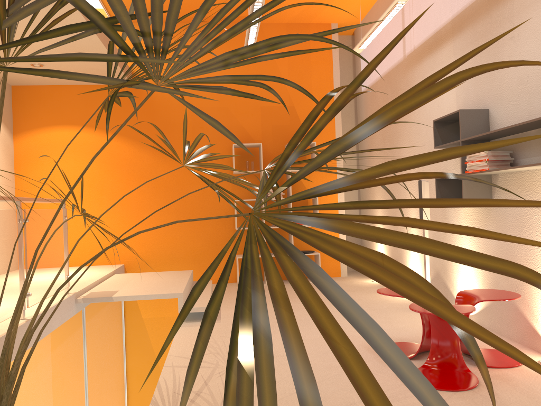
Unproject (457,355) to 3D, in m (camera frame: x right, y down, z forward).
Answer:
(1.22, 0.99, 3.05)

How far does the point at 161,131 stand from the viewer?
253cm

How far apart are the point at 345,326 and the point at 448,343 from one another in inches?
50.2

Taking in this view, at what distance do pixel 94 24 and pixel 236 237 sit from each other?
6.01 metres

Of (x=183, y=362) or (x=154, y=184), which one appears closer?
(x=183, y=362)

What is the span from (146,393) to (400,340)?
176 inches

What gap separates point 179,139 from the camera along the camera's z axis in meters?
6.86

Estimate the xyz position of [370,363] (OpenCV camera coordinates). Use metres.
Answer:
(0.69, 1.11, 3.25)

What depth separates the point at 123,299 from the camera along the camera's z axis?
14.8 feet

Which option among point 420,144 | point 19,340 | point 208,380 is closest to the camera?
point 208,380

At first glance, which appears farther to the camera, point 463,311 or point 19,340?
point 19,340

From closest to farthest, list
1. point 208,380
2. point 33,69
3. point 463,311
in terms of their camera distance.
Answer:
1. point 33,69
2. point 463,311
3. point 208,380

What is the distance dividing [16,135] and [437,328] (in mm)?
6138

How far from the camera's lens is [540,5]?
3.20 metres

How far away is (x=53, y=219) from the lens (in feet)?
4.68

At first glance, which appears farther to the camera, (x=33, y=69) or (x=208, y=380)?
(x=208, y=380)

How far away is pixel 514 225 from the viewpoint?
357 cm

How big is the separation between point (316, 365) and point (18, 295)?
2.16 meters

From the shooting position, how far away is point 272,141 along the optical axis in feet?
23.0

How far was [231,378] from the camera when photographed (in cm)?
76

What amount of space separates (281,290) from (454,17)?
14.4 feet

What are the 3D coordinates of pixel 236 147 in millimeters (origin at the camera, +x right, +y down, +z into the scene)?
(-500, -810, 6875)

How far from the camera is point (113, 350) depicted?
20.0 feet
